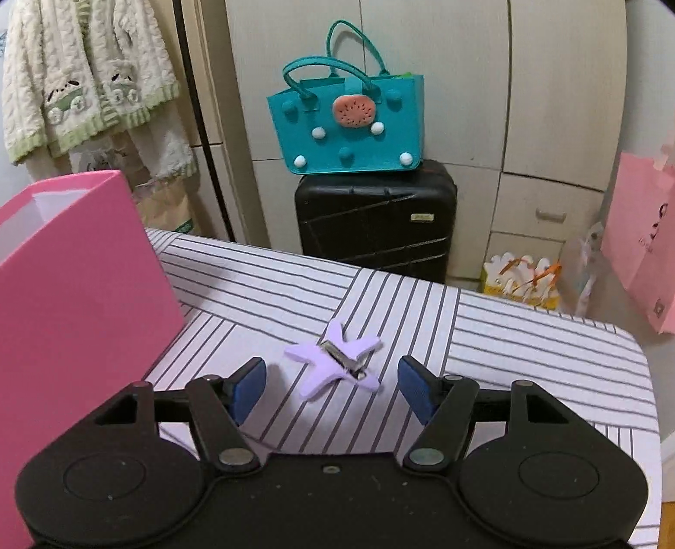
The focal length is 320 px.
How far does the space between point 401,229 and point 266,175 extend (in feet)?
1.543

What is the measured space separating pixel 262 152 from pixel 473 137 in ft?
1.907

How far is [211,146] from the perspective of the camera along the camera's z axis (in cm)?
102.0

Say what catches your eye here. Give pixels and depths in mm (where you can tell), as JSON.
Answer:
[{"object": "lilac star-shaped hair clip", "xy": [334, 360], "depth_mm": 160}, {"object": "striped table", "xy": [508, 350], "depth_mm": 167}, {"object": "teal bag", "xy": [347, 126], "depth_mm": 587}, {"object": "box", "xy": [75, 286], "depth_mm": 114}, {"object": "pink paper bag", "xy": [645, 252]}, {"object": "black suitcase", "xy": [378, 221], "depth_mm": 676}]

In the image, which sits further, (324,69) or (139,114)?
(139,114)

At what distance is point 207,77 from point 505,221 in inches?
40.55

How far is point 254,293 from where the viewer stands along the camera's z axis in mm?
219

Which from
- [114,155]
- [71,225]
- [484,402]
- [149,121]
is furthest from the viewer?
[114,155]

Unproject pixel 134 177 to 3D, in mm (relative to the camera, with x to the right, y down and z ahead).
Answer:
(-865, -430, 1139)

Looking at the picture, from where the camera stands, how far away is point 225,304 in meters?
0.212

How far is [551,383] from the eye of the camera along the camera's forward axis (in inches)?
5.72

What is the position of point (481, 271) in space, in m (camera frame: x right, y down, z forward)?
(0.460, -0.014, 0.962)

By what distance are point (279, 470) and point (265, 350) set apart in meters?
0.133

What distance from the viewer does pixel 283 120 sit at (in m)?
0.622

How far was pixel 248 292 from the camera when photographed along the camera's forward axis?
0.220 metres

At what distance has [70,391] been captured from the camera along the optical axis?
112mm

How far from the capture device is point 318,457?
5.6 centimetres

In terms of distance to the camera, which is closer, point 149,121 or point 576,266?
point 576,266
